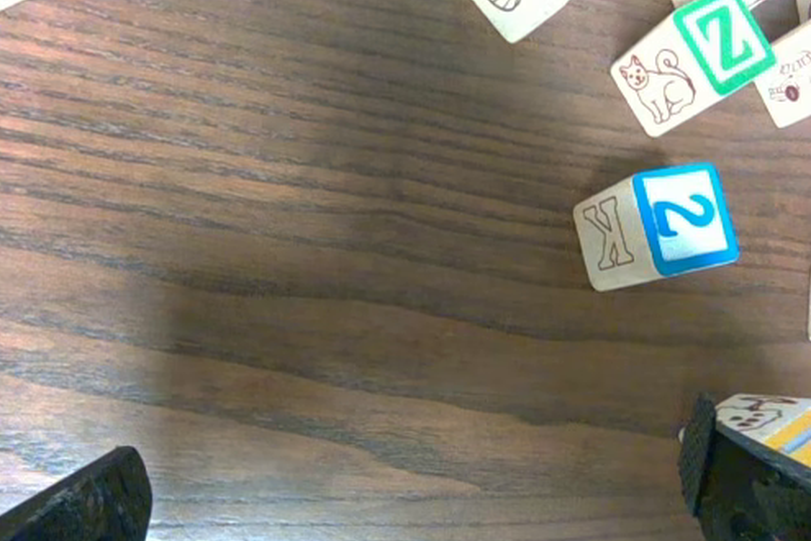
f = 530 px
- end effector tip to the yellow cube at (792, 440) distance (inches): 4.8
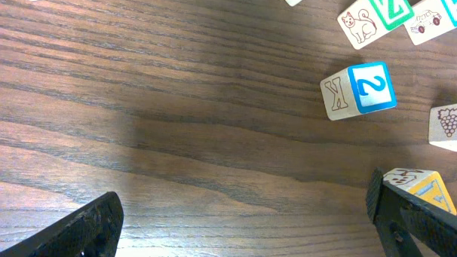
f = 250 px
- end effector tip to the yellow-faced wooden cube at (421, 188) distance (inches): 4.9
